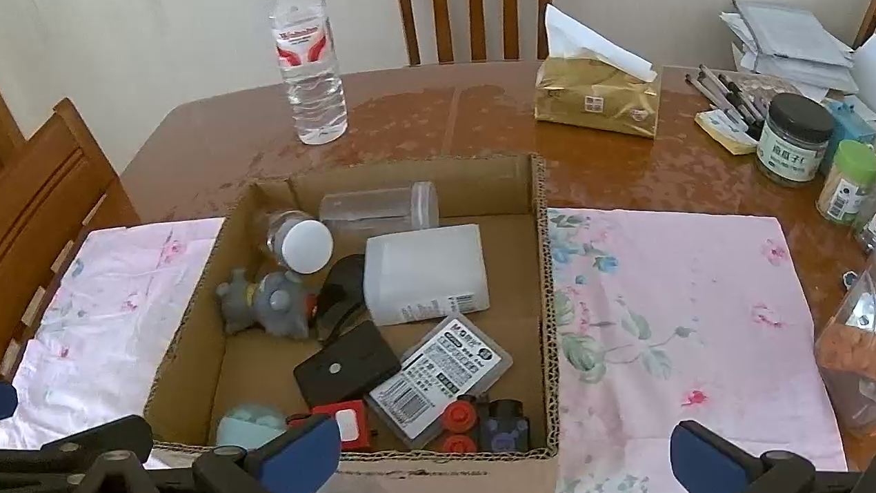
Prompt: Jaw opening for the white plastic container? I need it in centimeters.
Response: about 8.3 cm

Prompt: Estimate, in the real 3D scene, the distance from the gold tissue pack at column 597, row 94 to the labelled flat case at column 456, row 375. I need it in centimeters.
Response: about 34.0 cm

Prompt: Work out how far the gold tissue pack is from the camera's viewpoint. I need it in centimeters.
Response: about 50.1 cm

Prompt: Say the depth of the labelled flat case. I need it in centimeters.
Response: about 32.5 cm

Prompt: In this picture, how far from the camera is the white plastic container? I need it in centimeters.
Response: about 34.5 cm

